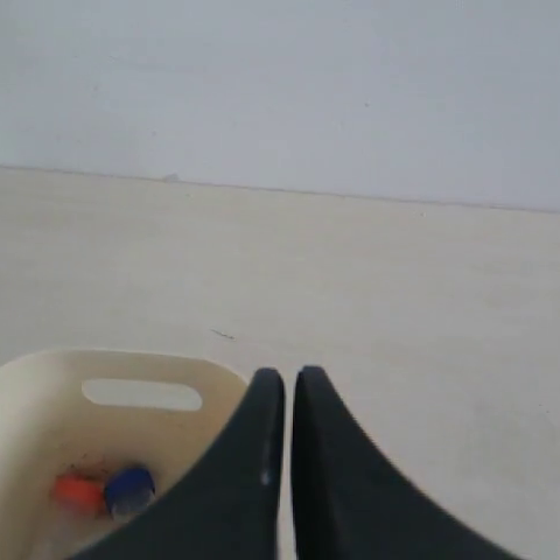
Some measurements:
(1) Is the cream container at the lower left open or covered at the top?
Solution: Open at the top
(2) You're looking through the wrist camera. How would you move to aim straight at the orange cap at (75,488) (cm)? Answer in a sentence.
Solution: That's 15.0 cm to the left and 22.1 cm down.
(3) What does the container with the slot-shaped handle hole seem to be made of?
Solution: It seems to be made of smooth plastic.
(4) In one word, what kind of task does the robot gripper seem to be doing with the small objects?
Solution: Picking
